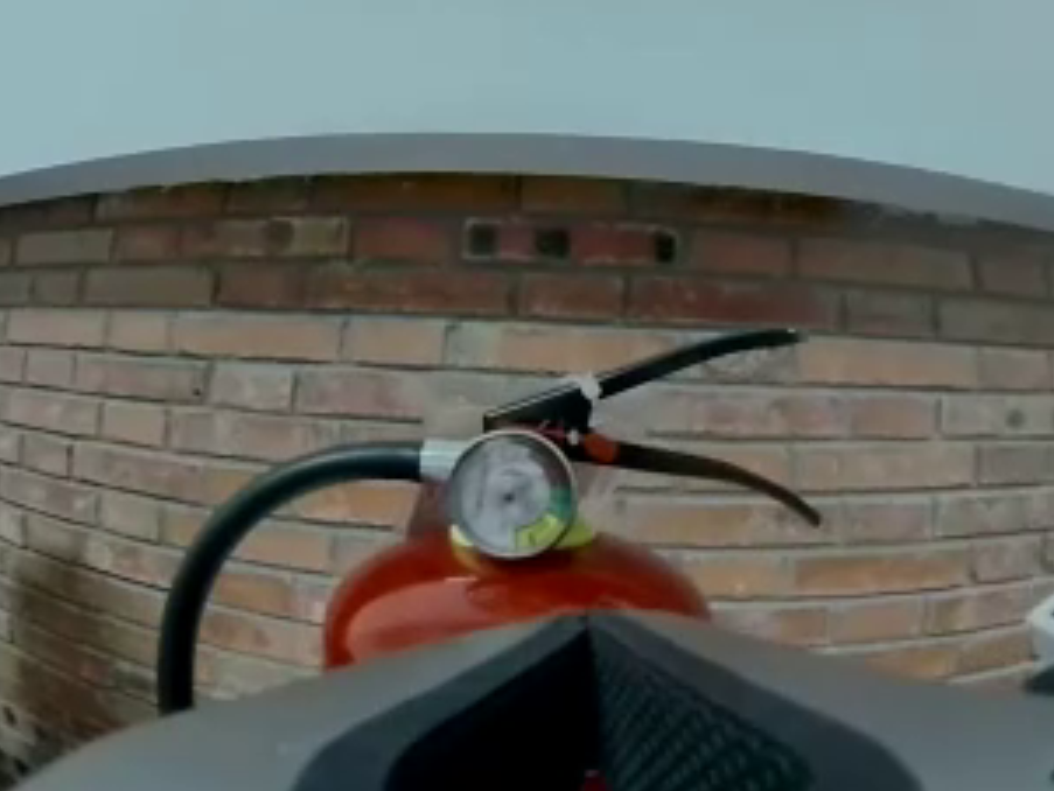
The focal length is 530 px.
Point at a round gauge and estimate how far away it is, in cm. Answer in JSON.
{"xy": [509, 495], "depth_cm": 14.7}
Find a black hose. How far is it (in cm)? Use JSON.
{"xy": [316, 470], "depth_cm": 16.4}
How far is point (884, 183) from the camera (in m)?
0.46
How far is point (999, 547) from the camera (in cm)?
53.0
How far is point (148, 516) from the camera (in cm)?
53.8
